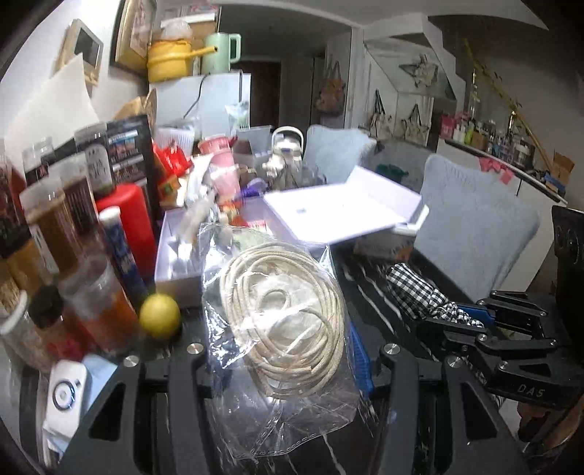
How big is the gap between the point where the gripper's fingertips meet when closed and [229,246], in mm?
51

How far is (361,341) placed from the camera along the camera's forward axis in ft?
0.279

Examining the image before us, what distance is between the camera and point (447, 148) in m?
1.325

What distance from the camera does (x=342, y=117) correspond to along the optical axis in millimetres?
1970

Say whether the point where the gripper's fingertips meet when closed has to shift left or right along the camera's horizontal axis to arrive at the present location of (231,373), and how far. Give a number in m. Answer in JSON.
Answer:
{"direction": "left", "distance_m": 0.022}

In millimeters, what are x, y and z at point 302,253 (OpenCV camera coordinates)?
(7, 3, 127)

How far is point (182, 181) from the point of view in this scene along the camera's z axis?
0.485m

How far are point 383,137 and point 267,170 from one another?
1.879 metres

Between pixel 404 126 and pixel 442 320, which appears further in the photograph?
pixel 404 126

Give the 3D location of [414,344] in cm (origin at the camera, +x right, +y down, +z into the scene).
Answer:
(17.2, 13.5, 25.7)

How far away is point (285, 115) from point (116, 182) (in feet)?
12.347

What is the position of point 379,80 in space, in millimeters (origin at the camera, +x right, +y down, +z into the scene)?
(893, -1674, 1656)

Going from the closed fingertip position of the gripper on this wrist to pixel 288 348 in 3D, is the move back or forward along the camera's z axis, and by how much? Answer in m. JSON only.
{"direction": "back", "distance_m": 0.047}

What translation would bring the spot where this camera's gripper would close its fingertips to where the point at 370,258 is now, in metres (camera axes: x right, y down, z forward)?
(0.157, -0.012, 0.290)

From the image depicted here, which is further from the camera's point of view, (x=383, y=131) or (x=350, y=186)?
(x=383, y=131)

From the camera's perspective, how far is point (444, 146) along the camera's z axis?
4.425 feet

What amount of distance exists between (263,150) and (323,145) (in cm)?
27.5

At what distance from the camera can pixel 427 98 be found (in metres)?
1.882

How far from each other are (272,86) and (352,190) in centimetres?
376.0

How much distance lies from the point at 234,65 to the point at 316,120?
5.881 ft

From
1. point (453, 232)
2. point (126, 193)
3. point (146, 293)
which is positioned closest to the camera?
point (126, 193)

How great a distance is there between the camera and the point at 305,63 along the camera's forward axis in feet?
8.410

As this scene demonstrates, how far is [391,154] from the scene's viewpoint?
84.67 inches

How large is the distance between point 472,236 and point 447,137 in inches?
53.78

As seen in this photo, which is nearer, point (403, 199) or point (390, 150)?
point (403, 199)

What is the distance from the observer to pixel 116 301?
200mm

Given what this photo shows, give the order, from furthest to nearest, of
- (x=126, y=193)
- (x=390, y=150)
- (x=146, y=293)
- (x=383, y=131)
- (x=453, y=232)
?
(x=390, y=150)
(x=383, y=131)
(x=453, y=232)
(x=146, y=293)
(x=126, y=193)
